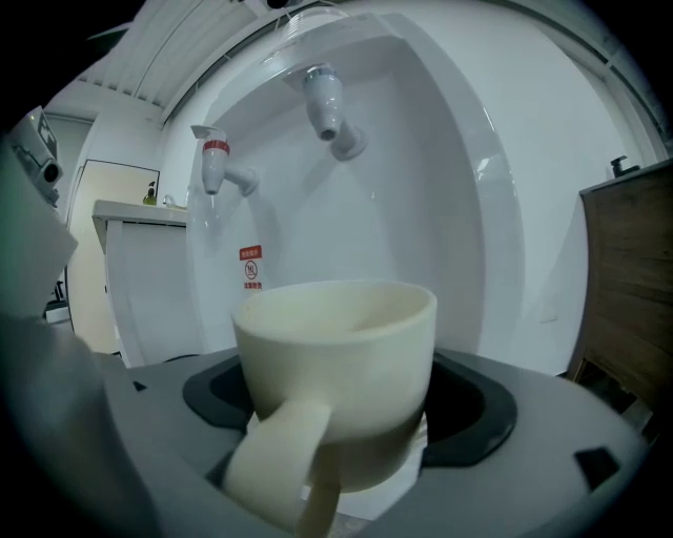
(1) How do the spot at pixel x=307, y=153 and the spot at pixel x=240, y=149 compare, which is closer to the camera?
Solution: The spot at pixel x=307, y=153.
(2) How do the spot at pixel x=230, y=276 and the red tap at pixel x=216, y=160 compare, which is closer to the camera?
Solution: The red tap at pixel x=216, y=160.
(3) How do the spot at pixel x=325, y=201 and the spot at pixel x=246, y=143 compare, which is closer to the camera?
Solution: The spot at pixel x=325, y=201.
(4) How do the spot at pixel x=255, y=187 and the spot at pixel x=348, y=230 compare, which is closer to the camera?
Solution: The spot at pixel x=348, y=230.
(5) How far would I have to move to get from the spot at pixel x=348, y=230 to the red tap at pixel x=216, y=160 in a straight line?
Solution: 12.6cm.
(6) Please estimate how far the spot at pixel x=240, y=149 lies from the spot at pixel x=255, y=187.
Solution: 7.1cm.
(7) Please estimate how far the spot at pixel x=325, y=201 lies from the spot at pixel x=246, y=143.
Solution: 14.1cm.
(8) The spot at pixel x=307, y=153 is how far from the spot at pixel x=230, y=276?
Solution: 14.7cm.
